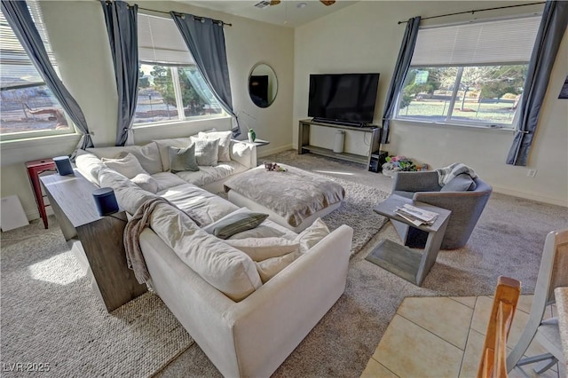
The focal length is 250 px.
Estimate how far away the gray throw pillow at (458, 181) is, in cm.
228.9
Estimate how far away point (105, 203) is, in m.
1.574
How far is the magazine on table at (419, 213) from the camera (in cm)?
193.9
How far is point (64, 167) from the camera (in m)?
2.271
